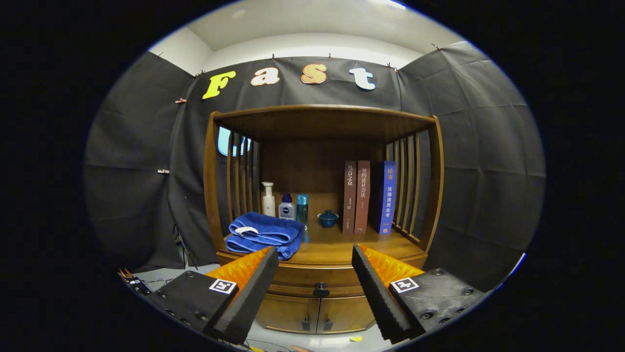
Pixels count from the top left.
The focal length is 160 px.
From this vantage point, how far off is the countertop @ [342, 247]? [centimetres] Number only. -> 40.4
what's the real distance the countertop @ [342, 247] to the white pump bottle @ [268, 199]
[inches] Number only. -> 11.8
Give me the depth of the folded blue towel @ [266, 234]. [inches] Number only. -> 14.3
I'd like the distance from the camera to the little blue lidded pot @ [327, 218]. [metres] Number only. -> 0.543
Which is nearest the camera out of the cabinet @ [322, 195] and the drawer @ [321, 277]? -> drawer
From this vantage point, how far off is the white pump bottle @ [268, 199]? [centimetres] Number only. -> 53.1
